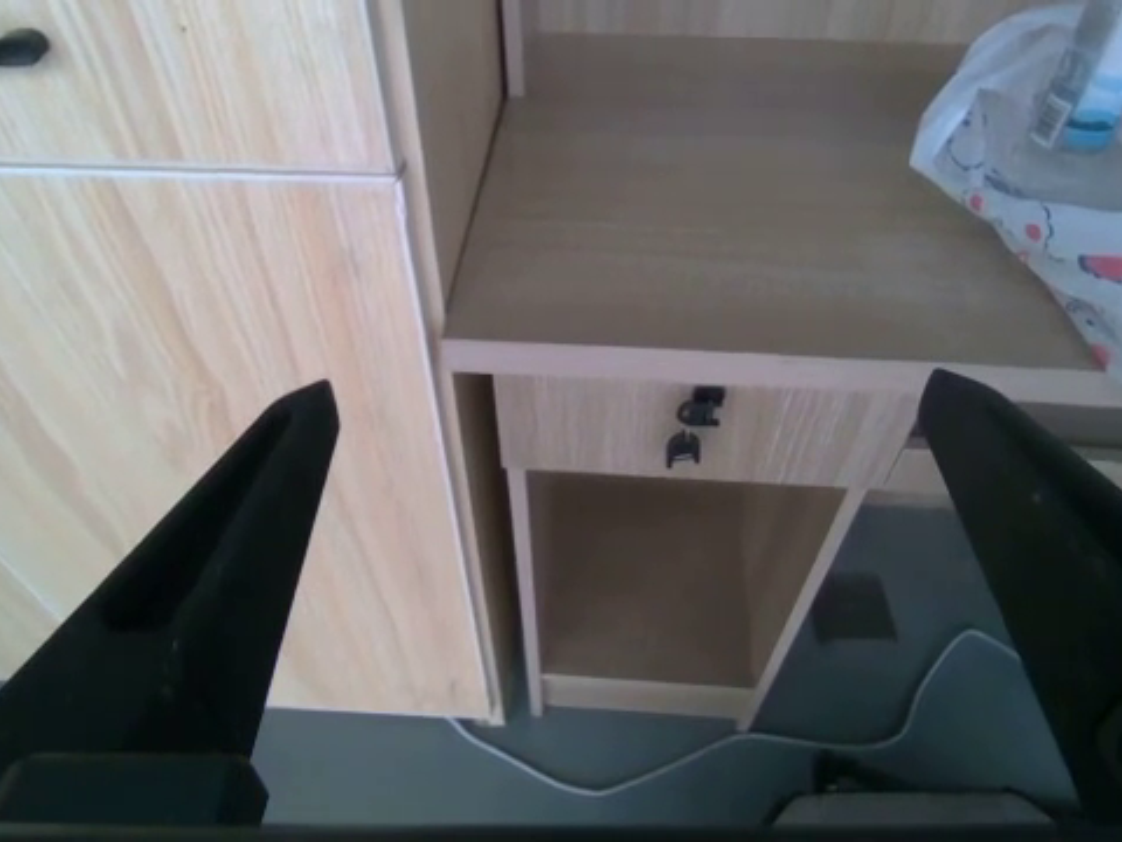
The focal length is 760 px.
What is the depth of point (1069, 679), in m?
0.092
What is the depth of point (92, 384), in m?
0.531
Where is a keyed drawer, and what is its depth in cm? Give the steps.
Pixel: (795, 436)
Opposite edges: (499, 422), (900, 442)
Size in pixels = sqrt((900 - 499)^2 + (442 - 422)^2) = 401 px
Actual size ≈ 29.2 cm
Depth = focal length * actual size / size in pixels = 760 * 29.2 / 401 = 55.3 cm
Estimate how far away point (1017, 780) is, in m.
1.000
